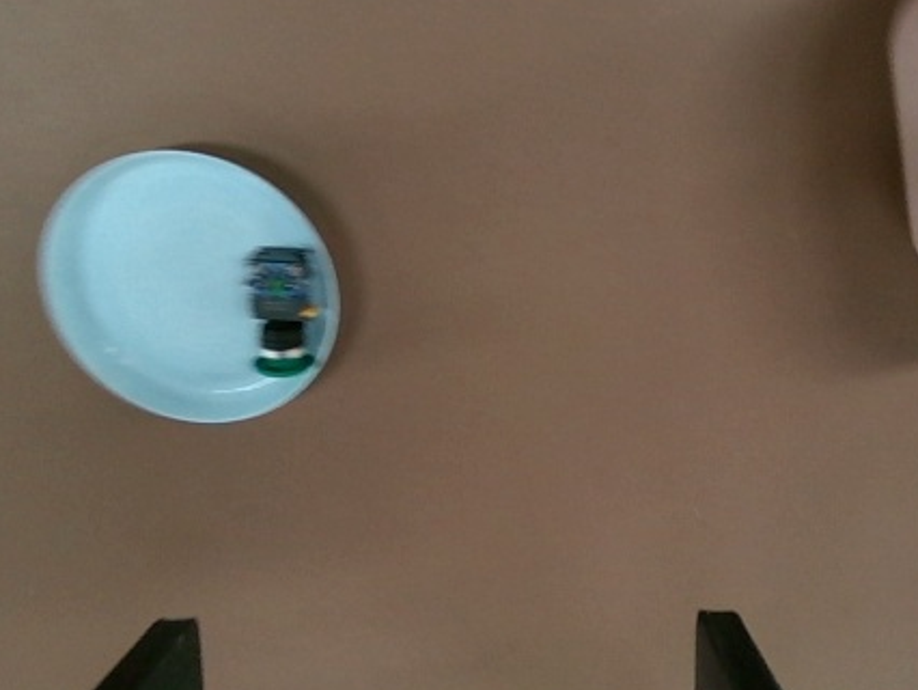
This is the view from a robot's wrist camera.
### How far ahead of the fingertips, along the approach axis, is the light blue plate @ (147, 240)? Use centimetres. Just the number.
37.5

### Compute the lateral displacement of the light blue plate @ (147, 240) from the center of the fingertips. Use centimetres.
left by 21.9

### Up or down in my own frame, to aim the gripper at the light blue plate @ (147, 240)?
up

